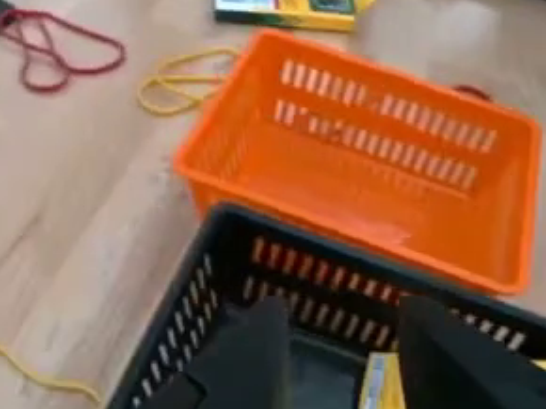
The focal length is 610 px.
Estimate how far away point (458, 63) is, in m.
0.43
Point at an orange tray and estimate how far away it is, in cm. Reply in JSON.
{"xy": [364, 178], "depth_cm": 34.1}
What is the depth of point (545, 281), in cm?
31.9
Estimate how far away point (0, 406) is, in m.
0.24
